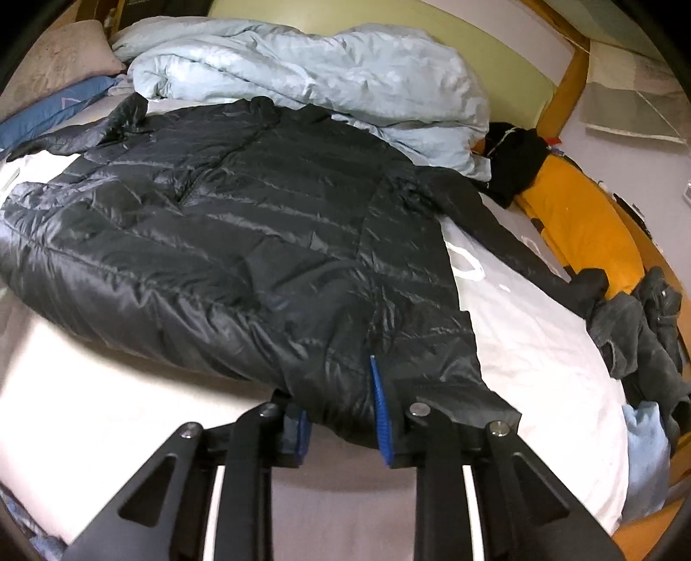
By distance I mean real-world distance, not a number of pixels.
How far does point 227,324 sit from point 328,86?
0.607m

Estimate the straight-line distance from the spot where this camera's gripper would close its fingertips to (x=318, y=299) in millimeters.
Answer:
43

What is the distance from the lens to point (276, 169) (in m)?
0.286

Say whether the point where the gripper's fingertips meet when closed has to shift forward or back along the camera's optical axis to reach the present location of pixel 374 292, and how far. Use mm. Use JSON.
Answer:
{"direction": "forward", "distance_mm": 49}

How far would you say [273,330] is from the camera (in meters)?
0.115

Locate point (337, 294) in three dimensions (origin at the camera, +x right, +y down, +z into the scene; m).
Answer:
(-0.004, 0.001, 0.161)

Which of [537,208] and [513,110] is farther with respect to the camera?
[513,110]

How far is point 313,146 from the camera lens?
0.363m

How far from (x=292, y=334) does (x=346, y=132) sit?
0.458 metres

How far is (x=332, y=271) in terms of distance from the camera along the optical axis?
183 millimetres

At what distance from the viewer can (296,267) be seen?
177 millimetres

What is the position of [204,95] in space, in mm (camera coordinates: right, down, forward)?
(-349, -494, 461)

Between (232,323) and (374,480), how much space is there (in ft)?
0.377

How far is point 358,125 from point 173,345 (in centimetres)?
65.4

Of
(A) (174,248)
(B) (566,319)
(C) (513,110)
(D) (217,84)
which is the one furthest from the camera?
(C) (513,110)

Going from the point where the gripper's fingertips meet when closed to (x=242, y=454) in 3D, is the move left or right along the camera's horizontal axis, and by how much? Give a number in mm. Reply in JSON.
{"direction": "left", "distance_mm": 27}

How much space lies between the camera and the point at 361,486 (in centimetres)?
11.8

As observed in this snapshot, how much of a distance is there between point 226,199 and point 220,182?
3.7cm

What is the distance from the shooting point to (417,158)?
551 millimetres

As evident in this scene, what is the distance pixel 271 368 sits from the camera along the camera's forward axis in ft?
0.361

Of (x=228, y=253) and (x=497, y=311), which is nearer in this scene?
(x=228, y=253)

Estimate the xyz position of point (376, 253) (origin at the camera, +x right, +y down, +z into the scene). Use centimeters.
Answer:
(2.8, -3.3, 22.6)

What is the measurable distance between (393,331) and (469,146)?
2.050ft

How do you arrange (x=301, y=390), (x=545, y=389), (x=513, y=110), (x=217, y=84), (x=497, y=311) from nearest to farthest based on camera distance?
(x=301, y=390) → (x=545, y=389) → (x=497, y=311) → (x=217, y=84) → (x=513, y=110)

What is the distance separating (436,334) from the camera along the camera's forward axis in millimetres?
168

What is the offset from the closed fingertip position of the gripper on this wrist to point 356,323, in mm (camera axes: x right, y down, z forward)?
(6, -19, 16)

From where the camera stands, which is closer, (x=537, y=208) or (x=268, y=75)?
(x=268, y=75)
